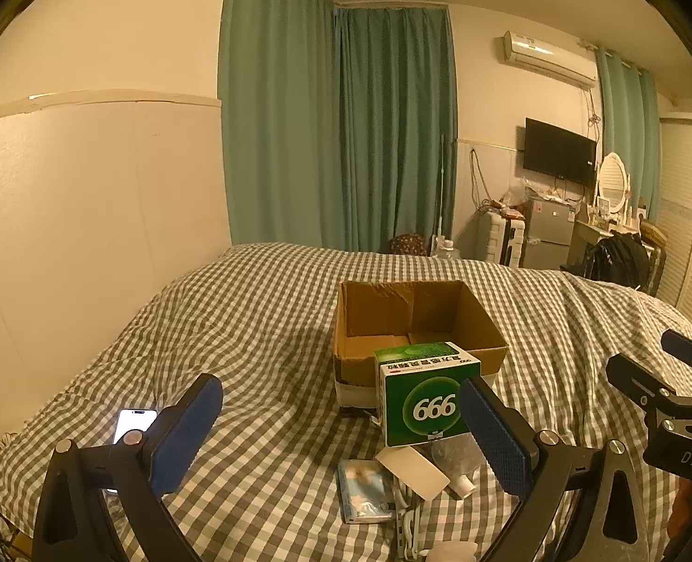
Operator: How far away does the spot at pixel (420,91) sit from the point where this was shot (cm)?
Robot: 191.7 cm.
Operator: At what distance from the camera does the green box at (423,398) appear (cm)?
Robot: 22.6 cm.
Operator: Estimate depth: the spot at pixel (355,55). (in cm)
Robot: 185.5 cm.
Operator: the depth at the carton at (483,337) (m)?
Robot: 0.369 m.
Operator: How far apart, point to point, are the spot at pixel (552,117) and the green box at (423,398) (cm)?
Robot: 254.5 cm.
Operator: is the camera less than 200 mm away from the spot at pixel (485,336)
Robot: No.
